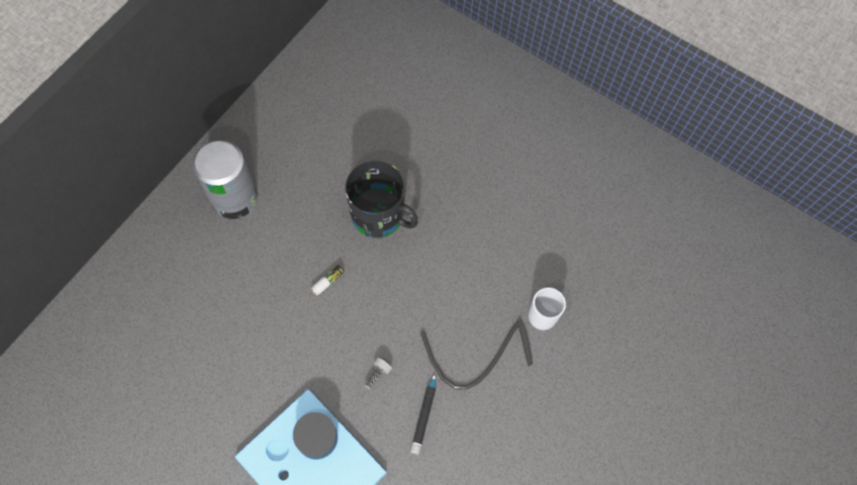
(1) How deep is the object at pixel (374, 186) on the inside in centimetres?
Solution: 8.4 cm
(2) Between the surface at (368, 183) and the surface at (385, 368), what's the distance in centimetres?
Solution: 27.1 cm
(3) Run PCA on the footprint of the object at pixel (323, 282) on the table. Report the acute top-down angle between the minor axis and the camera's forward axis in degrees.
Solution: 44 degrees
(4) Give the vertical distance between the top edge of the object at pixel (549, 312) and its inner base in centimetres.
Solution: 5.2 cm
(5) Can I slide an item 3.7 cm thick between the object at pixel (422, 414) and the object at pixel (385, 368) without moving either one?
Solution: yes
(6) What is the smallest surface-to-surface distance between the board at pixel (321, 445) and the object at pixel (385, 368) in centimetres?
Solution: 5.6 cm
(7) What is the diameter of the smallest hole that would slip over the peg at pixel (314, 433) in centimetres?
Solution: 5.4 cm
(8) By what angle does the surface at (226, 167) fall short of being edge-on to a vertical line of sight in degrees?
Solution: 90 degrees
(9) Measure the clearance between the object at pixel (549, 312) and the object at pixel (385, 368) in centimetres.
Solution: 20.2 cm
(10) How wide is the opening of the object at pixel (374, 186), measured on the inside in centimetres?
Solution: 7.8 cm
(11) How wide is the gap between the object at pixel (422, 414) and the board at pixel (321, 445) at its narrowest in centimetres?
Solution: 4.1 cm
